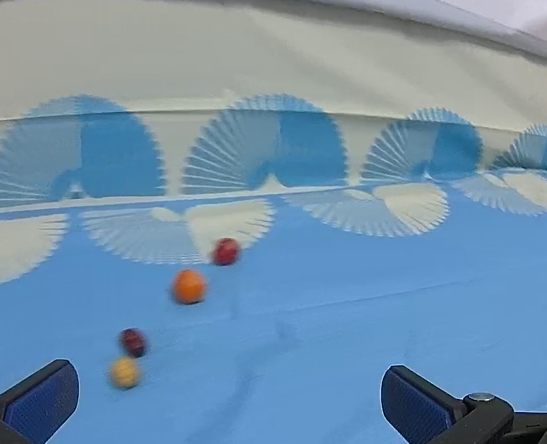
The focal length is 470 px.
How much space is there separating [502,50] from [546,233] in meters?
0.379

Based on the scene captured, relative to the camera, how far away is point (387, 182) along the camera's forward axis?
789 mm

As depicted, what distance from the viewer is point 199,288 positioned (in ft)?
1.620

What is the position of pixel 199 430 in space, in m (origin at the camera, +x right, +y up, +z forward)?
(-0.059, -0.169, 0.351)

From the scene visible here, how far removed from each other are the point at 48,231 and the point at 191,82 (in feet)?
0.975

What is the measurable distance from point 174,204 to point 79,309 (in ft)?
0.819

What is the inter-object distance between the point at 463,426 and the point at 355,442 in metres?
0.302

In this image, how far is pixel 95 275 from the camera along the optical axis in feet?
1.756

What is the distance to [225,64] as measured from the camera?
66.7cm

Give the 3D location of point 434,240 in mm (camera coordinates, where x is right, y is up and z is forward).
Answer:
(228, -23, 635)

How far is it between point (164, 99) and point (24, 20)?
0.800 feet

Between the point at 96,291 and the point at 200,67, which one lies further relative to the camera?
the point at 200,67

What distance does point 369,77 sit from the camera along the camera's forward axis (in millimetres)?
740

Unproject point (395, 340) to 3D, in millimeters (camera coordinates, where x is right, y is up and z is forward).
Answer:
(127, -119, 458)

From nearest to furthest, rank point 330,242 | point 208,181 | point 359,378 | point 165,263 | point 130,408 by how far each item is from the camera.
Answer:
point 130,408, point 359,378, point 165,263, point 330,242, point 208,181

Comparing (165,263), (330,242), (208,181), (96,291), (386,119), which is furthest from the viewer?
(386,119)

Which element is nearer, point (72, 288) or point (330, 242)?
point (72, 288)

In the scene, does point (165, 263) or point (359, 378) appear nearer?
point (359, 378)

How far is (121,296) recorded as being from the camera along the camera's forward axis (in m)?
0.503

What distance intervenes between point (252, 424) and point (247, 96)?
1.597 ft

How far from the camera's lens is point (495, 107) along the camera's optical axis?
827 mm

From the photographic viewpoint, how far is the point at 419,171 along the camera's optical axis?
82.3 centimetres

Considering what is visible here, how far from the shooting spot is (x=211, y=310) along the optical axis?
488 mm
